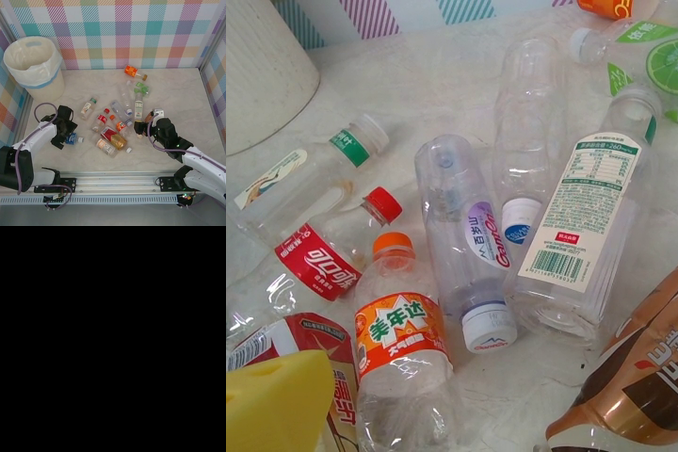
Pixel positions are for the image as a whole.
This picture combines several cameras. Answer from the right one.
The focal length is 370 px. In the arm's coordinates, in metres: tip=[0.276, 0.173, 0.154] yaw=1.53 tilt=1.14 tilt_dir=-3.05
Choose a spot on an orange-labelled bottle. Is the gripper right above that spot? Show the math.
Orange-labelled bottle: pixel (395, 340)
Where the gripper would land: (575, 434)
Error right in the image ≈ -0.094 m
Error up in the image ≈ 0.048 m
Image right, in the arm's axes = (cos(yaw), sin(yaw)) = (cos(1.53), sin(1.53)) = (0.041, 0.999)
Image up, in the arm's axes = (-sin(yaw), cos(yaw)) = (-0.999, 0.041)
Move = error right * image right + error up * image up = -0.094 * (0.041, 0.999) + 0.048 * (-0.999, 0.041) = (-0.052, -0.092) m
Goal = tip + move = (0.276, 0.173) + (-0.052, -0.092) = (0.224, 0.081) m
Distance to move = sqrt((-0.052)^2 + (-0.092)^2) = 0.106 m
Lined up (within 0.02 m)? 0.106 >= 0.02, so no
